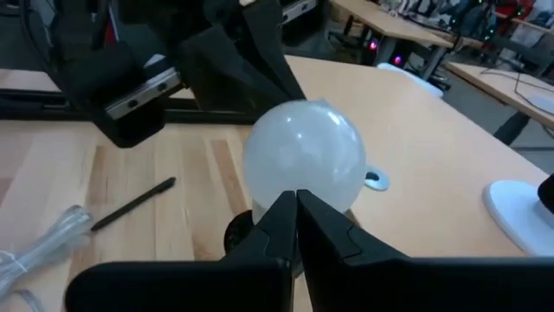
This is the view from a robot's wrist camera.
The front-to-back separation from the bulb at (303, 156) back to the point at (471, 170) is 1.9 ft.
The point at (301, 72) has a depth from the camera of 3.1 ft.
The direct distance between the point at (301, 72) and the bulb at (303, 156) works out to 2.9 ft.
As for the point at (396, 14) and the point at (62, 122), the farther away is the point at (396, 14).
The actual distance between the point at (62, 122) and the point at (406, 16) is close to 10.7 ft.
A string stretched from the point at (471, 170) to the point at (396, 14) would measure 8.8 ft.
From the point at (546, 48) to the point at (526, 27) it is 1.6 ft.
